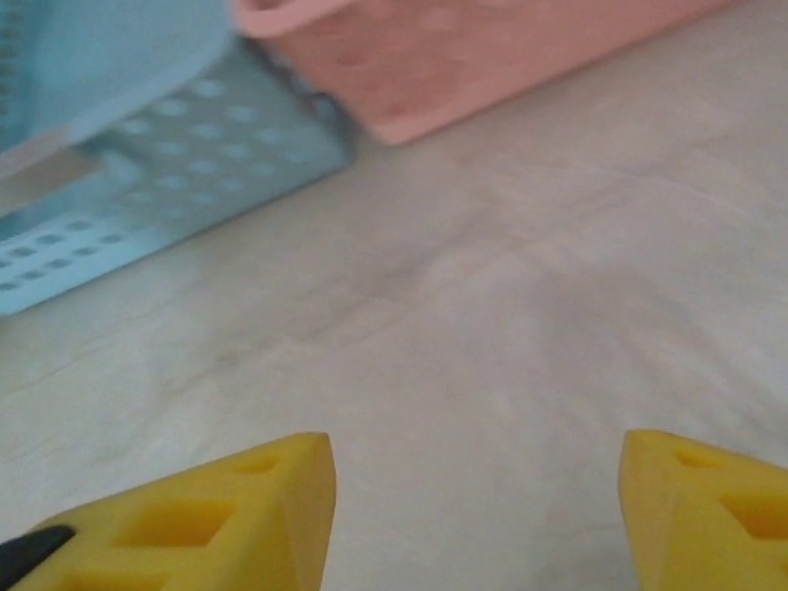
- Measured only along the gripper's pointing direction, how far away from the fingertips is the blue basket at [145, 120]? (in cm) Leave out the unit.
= 11.0
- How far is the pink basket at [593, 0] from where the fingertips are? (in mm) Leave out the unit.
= 149
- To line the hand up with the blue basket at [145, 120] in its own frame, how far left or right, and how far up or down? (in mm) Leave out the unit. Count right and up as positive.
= (-101, 26)
